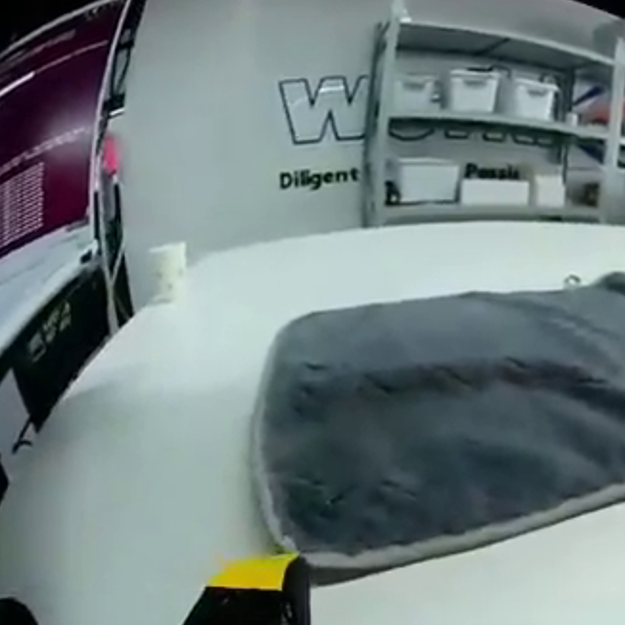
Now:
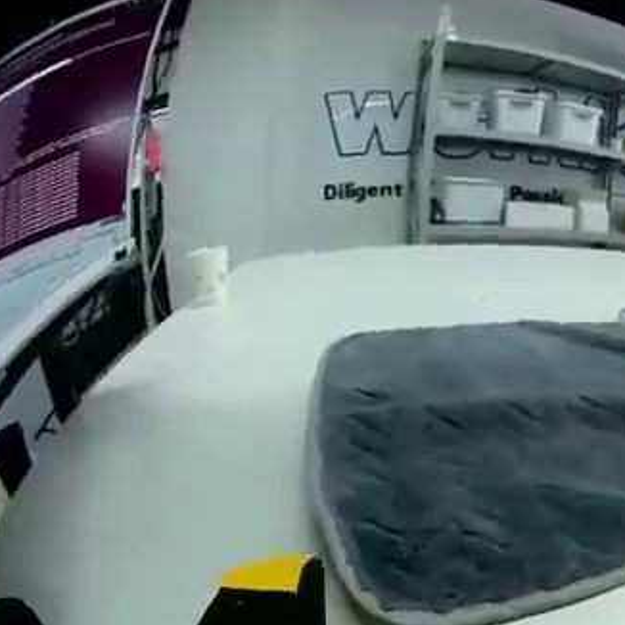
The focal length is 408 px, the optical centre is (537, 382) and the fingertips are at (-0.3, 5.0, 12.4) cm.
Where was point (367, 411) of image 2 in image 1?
[311, 382]
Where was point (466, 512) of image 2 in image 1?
[388, 466]
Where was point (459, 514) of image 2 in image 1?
[380, 468]
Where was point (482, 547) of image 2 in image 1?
[396, 496]
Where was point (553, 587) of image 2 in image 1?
[457, 532]
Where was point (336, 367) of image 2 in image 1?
[288, 344]
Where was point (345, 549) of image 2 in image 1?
[274, 501]
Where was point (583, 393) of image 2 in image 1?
[515, 357]
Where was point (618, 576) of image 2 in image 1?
[522, 523]
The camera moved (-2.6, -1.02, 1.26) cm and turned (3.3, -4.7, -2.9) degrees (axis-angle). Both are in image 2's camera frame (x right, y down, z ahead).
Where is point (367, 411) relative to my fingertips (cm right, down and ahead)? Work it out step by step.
Same point in image 1: (311, 382)
Lens distortion: too large to triangulate
Depth: about 24.6 cm
Right of the camera: about -10.9 cm
Down from the camera: about 1.9 cm
From the fingertips = (right, down, depth) - fingertips = (-10.9, 1.9, 24.6) - (-0.3, 5.0, 12.4) = (-10.6, -3.1, 12.2) cm
If I closed now, would that point be between the fingertips? no
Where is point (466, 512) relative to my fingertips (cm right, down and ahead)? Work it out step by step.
Same point in image 1: (388, 466)
Lens distortion: too large to triangulate
Depth: about 18.0 cm
Right of the camera: about -3.2 cm
Down from the camera: about 6.0 cm
From the fingertips = (right, down, depth) - fingertips = (-3.2, 6.0, 18.0) - (-0.3, 5.0, 12.4) = (-2.9, 1.0, 5.6) cm
If I closed now, would that point be between the fingertips? no
